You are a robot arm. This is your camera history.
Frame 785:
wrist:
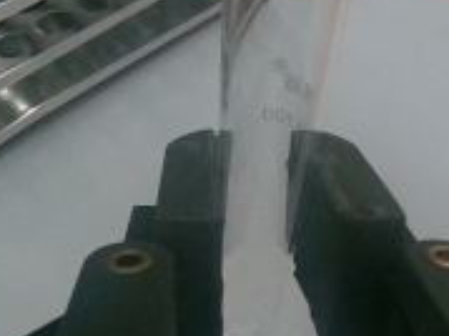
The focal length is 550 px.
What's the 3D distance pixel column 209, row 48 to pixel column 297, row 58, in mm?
Roughly 249mm in a straight line.

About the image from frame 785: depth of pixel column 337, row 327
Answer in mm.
Roughly 81mm from the viewpoint.

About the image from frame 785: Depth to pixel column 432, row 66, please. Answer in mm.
The depth is 299mm.

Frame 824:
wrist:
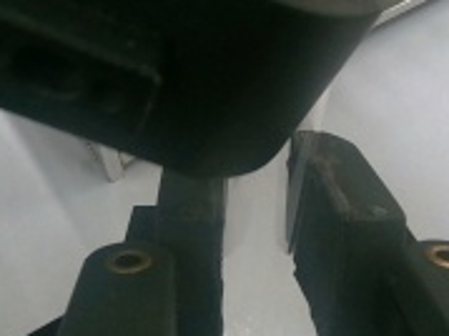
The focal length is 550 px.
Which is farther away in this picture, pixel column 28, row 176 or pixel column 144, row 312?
Probably pixel column 28, row 176.

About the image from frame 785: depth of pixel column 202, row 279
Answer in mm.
78mm.

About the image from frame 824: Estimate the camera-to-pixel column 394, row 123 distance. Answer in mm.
Depth: 237mm.

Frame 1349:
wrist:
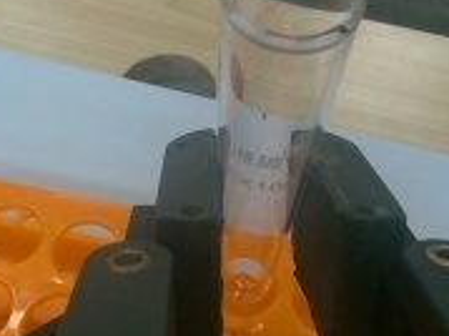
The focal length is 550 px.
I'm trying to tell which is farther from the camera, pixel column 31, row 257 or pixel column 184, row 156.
It would be pixel column 31, row 257.

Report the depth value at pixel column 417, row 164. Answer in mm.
Maybe 236mm.

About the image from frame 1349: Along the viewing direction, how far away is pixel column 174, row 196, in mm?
Approximately 82mm.

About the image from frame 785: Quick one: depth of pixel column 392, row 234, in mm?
77mm from the camera.

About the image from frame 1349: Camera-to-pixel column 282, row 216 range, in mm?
Its depth is about 97mm.

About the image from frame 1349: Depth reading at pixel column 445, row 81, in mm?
About 293mm from the camera.

